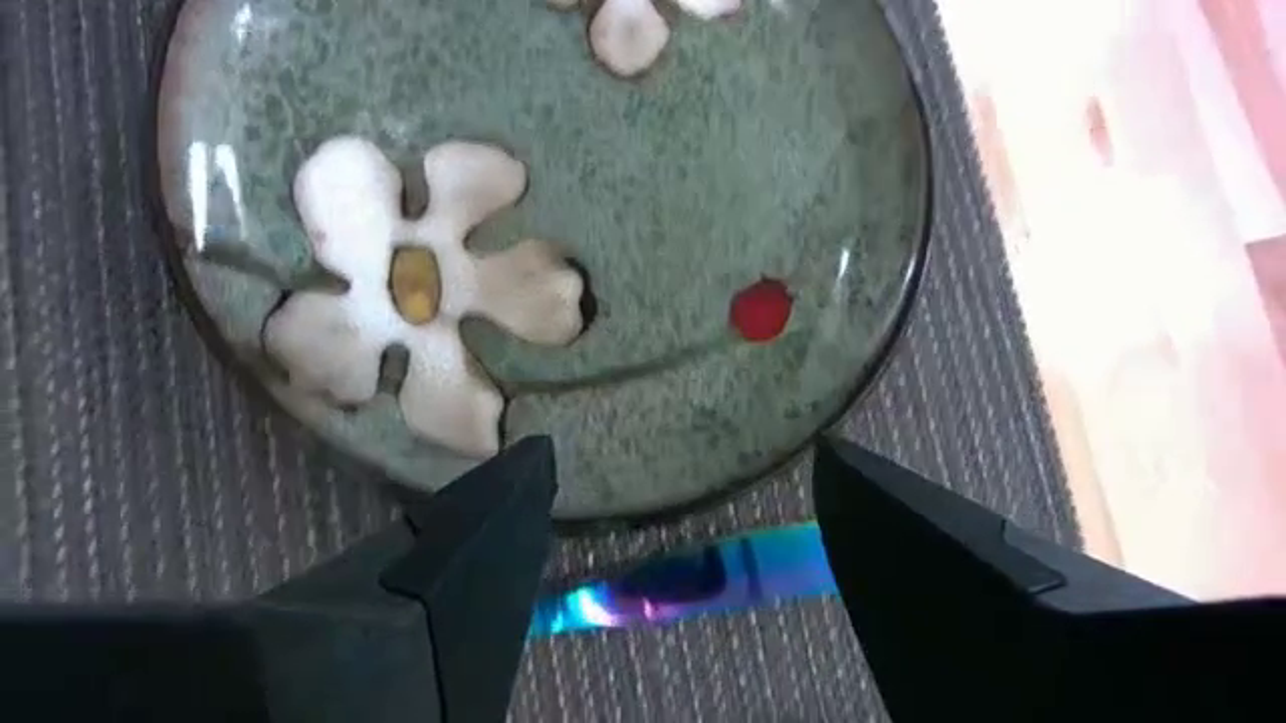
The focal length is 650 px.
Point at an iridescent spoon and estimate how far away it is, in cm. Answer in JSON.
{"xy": [684, 575], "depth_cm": 18.3}
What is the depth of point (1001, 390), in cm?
21.8
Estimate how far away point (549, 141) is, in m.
0.201
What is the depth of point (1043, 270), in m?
0.228
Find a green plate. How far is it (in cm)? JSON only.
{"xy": [543, 221], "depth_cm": 19.7}
